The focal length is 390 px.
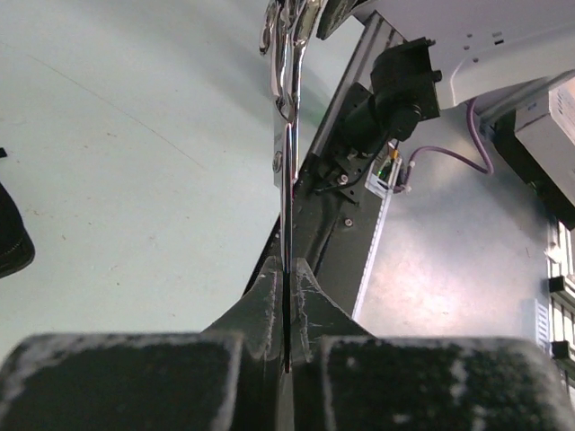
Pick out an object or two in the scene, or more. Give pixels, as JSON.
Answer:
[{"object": "scissors", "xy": [285, 135]}]

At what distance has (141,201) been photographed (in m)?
0.357

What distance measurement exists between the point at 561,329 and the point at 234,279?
598mm

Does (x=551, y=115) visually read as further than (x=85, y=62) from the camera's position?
Yes

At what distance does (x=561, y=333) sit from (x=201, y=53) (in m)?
0.710

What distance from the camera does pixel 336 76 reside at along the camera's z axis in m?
0.575

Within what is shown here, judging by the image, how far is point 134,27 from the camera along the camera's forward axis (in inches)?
16.53

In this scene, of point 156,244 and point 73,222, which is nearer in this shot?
point 73,222

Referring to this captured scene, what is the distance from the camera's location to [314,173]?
469mm

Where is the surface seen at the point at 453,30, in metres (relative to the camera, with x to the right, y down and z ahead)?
(0.293, -0.328, 0.674)

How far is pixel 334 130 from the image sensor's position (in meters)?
0.510

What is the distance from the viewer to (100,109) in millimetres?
368

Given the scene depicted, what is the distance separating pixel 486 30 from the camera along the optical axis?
0.393 metres

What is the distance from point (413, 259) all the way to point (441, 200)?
13.3cm

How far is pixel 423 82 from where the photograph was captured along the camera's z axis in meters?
0.397

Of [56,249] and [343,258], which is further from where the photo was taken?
[343,258]

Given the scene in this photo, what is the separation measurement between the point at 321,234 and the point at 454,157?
34.9 cm

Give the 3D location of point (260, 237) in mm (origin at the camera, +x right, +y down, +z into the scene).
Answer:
(-28, 23, 410)
